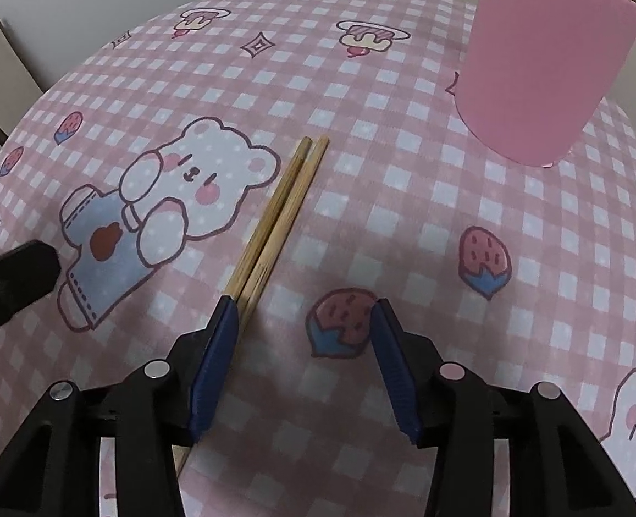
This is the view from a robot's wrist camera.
the depth at the pink checked tablecloth @ (359, 106)? 6.8 in from the camera.
Along the camera's optical axis, how much farther is pixel (29, 131) than pixel (238, 265)? 2.0 in more distance.
Which lies at the greater depth: the pink holder @ (543, 54) or pixel (434, 104)? Pixel (434, 104) is the more distant one.
What is the depth value of pixel (479, 186)? About 5.9 in.
depth of pixel (119, 136) 6.9 in.
At what distance from the camera does pixel (244, 185) appear? Close to 6.1 in.
In this picture, how far from the camera is pixel (275, 313)? About 5.2 in from the camera.
For the log: distance between the pink checked tablecloth @ (359, 106) and the pink holder @ (543, 54)? Around 4.1 in, point to point.
